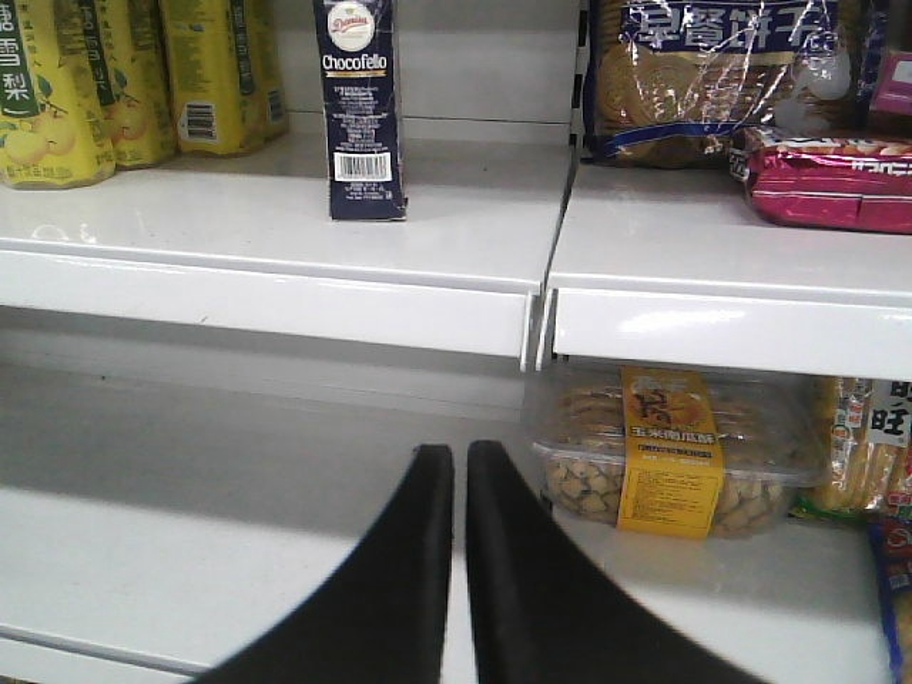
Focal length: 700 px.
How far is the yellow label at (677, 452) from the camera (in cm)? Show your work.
Real span ≈ 7.4 cm
Edge pixels: (626, 451), (723, 454)
Span in the image = √((723 − 626)² + (454 − 451)²) = 97 px
Distance from the camera = focal length × real span / span in the image = 700 × 7.4 / 97 = 53.4 cm
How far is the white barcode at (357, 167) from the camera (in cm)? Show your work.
Real span ≈ 3.0 cm
Edge pixels: (335, 167), (389, 167)
Span in the image = 389 − 335 = 54 px
Distance from the camera = focal length × real span / span in the image = 700 × 3.0 / 54 = 38.9 cm
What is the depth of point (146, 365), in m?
0.840
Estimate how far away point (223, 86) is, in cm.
53.9
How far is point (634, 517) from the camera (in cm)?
58.2
